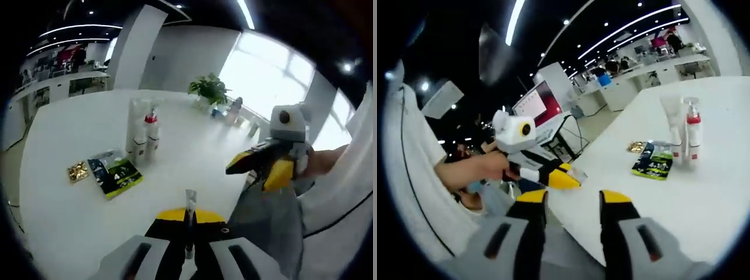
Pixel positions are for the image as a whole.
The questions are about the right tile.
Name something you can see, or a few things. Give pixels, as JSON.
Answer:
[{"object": "red collar", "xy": [693, 119]}]

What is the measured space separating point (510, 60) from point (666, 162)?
28.10 inches

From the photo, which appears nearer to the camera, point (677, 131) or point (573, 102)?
point (677, 131)

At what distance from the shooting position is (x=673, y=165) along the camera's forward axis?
0.779ft

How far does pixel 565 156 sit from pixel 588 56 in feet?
15.373

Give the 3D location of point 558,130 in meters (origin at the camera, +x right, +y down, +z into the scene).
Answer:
(-0.061, -0.029, 0.557)

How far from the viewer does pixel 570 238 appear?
237 mm

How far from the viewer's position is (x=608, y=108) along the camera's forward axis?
367.5 centimetres

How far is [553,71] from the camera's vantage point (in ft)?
14.646

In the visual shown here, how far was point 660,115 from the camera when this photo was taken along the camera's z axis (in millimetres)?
469

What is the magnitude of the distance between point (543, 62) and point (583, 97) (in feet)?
7.836

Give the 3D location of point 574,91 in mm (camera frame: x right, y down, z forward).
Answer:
(84, -1577, 4095)

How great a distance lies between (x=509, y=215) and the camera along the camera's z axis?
0.063m

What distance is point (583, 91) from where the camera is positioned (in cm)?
406.6

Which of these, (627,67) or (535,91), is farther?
(627,67)

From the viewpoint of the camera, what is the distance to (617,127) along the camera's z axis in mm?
634

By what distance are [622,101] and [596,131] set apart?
100.5 centimetres

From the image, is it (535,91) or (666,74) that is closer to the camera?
(535,91)
